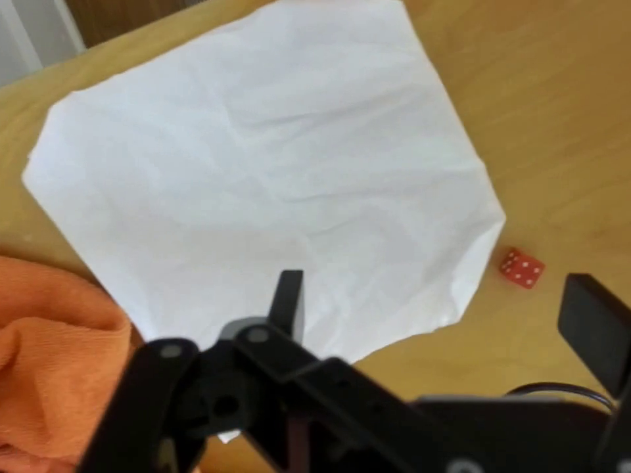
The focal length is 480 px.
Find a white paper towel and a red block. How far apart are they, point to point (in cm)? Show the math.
White paper towel: at (263, 156), depth ≈ 24.7 cm
Red block: at (523, 268), depth ≈ 25.8 cm
Difference across the image ≈ 14.9 cm
Depth difference = 25.8 − 24.7 = 1.1 cm
Distance = √(difference across the image² + depth difference²) = √(14.9² + 1.1²) = 14.9 cm
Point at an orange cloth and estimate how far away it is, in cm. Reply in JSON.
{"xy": [23, 330], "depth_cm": 24.5}
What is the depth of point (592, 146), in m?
0.252
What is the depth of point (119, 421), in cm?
8.6
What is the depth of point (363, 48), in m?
0.231
